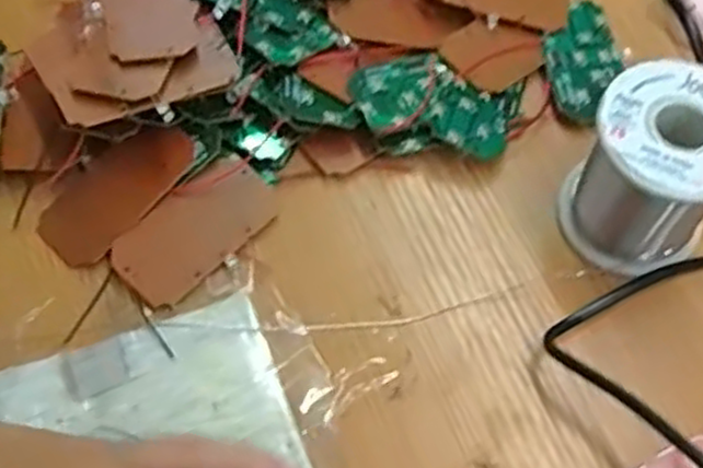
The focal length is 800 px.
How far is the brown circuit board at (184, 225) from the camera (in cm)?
34.6
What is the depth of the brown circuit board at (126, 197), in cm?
35.0
